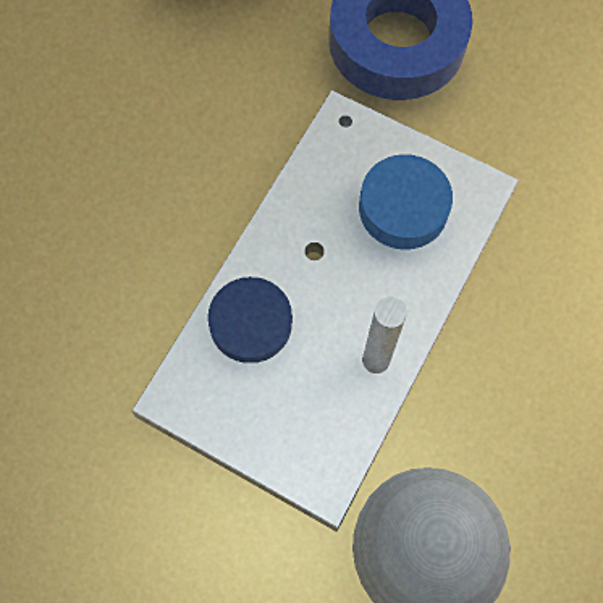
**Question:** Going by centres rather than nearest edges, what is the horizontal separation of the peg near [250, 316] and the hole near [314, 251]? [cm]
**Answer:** 4.0

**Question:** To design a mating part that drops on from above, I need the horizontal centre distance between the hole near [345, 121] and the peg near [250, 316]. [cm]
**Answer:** 10.0

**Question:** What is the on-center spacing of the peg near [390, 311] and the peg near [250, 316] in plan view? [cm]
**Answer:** 5.2

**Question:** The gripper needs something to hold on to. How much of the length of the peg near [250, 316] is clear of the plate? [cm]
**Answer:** 0.8

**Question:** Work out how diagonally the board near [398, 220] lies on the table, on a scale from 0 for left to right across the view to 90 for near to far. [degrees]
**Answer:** 61

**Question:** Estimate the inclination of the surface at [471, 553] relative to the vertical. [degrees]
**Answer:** 67

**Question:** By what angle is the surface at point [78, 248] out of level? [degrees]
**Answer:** 0

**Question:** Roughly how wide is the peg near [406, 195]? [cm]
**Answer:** 3.8

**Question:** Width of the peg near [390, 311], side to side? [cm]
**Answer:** 1.1

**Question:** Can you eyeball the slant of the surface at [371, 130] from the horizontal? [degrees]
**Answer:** 0

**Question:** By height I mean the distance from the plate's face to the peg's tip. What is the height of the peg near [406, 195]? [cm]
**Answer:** 1.3

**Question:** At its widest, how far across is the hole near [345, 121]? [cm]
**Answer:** 0.6

